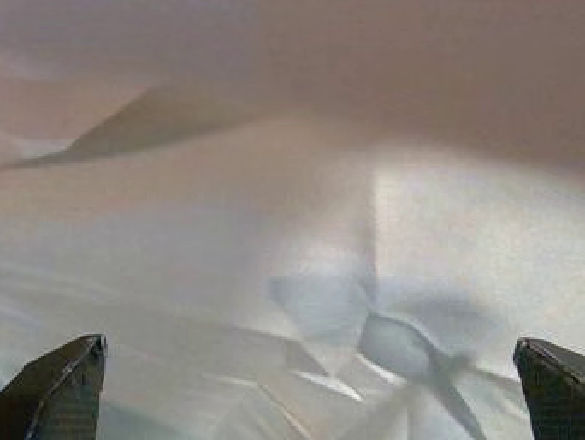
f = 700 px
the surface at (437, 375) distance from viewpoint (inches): 6.3
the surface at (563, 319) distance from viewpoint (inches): 5.0
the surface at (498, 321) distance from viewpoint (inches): 5.3
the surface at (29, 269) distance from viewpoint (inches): 7.0
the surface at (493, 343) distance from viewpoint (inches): 5.6
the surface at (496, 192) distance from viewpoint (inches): 4.6
